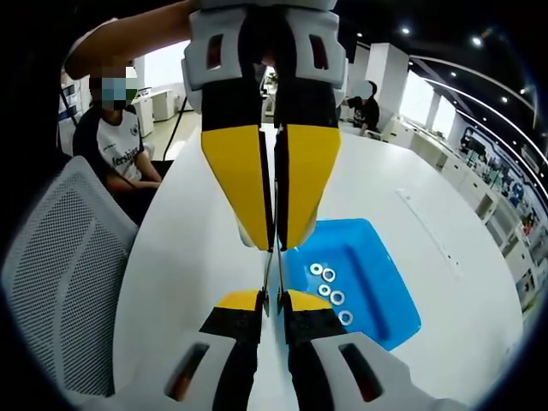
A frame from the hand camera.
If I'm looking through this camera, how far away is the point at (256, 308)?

8 cm.

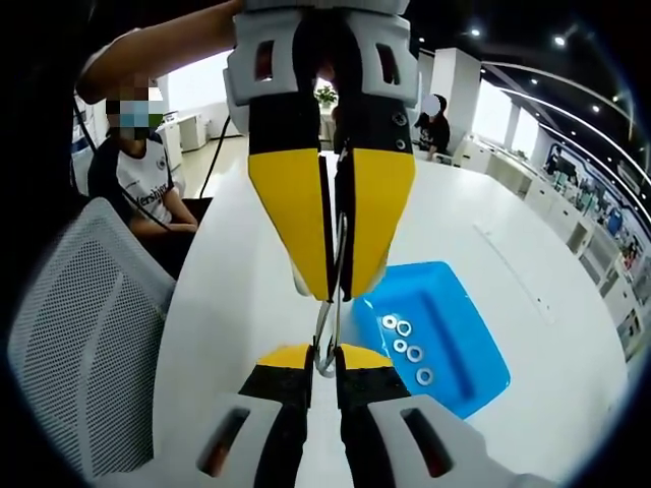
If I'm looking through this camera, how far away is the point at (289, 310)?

23 cm.

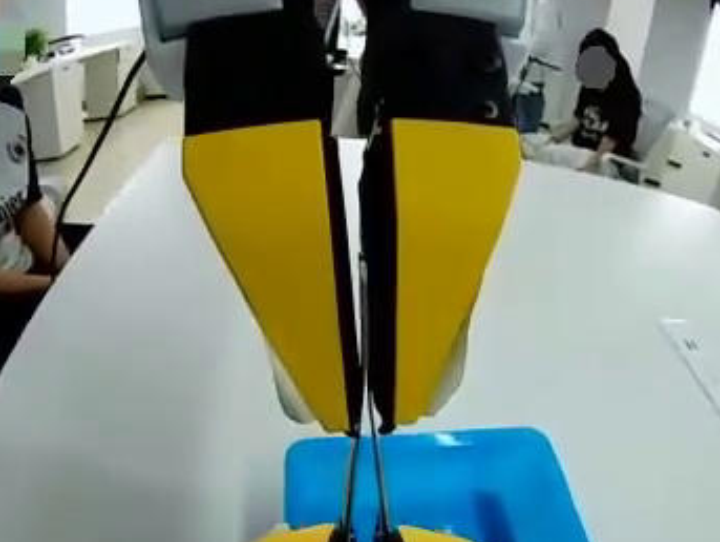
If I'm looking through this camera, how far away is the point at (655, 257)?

50 cm.

